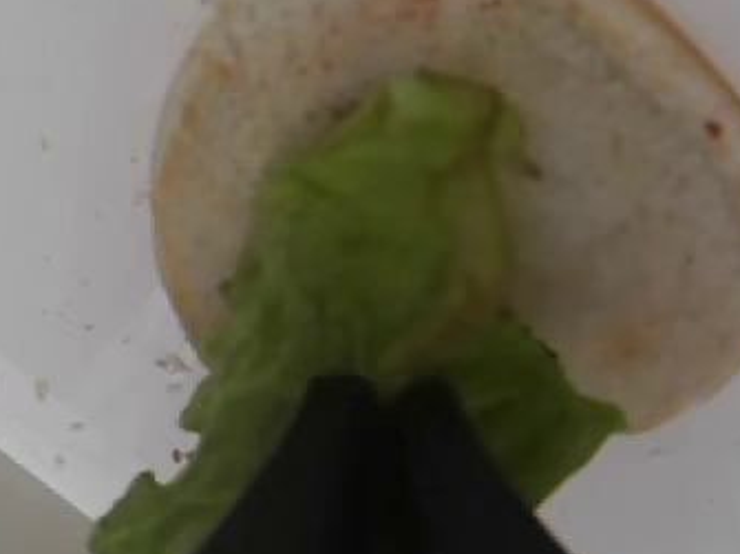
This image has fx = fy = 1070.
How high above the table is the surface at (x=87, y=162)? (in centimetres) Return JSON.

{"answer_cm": 0.0}

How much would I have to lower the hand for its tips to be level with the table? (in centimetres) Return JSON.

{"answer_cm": 5.2}

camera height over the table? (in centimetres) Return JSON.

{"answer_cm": 14.2}

